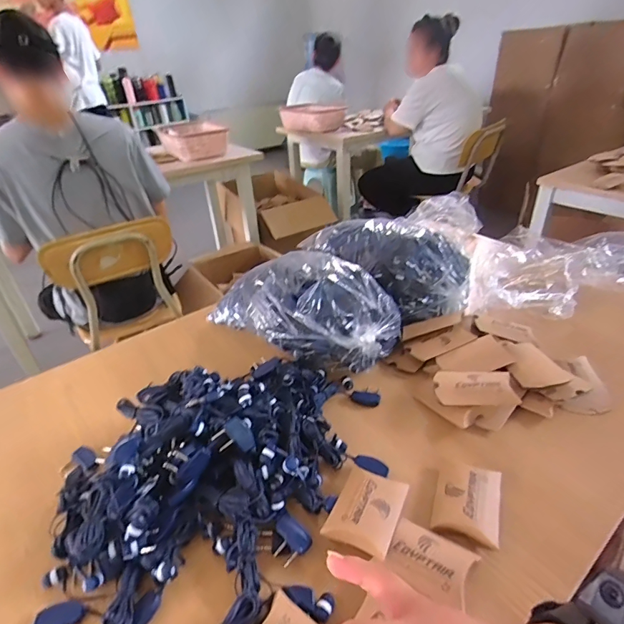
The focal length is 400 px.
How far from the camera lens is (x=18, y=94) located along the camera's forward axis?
1.162 m

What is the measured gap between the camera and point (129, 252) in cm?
118.3

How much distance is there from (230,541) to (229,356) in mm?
283

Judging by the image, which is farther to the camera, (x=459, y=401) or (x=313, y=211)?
(x=313, y=211)

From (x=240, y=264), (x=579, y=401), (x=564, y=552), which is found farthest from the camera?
(x=240, y=264)

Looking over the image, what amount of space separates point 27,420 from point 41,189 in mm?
849

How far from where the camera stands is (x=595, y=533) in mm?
361

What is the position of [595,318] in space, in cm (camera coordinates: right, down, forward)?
(43.9, 1.1, 62.4)

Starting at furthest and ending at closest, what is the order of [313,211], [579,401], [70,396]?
1. [313,211]
2. [70,396]
3. [579,401]

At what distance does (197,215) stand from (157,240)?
120.7 cm

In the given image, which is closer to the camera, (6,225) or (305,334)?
(305,334)

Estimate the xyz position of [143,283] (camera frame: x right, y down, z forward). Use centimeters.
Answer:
(-57.0, -9.8, 136.5)

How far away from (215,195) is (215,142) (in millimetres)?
572

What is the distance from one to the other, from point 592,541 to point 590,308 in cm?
40.4

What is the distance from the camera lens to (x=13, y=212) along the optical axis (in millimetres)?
1113

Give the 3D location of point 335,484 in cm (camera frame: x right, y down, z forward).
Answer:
(2.4, 17.4, 40.7)

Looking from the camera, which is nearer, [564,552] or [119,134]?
[564,552]

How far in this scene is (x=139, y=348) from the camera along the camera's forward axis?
620 mm

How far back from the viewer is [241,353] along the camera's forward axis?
596mm

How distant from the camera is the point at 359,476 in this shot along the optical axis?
383mm

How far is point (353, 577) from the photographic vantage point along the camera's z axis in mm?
236

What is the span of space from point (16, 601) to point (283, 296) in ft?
1.249

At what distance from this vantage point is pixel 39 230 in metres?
1.149
